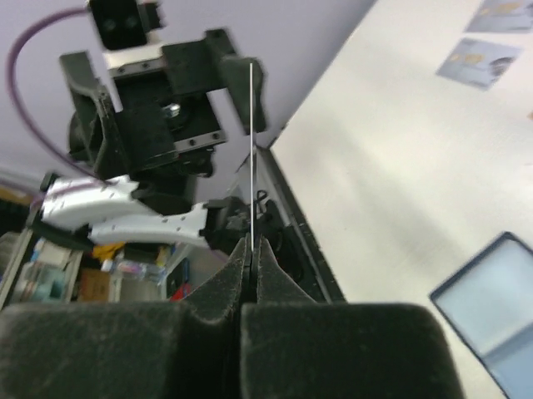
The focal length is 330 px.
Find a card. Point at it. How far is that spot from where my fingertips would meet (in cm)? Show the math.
Where the fingertips would meet: pixel (255, 244), depth ≈ 14.9 cm
Card: pixel (476, 62), depth ≈ 39.2 cm
Ahead = object depth - fingertip depth = 39.2 - 14.9 = 24.3 cm
Right of the fingertips ≈ 25.8 cm
Down from the fingertips ≈ -18.8 cm
Total distance = √(ahead² + right² + down²) = √(24.3² + 25.8² + (-18.8)²) = 40.1 cm
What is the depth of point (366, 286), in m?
0.421
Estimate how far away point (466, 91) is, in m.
0.391
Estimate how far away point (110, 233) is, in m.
0.505
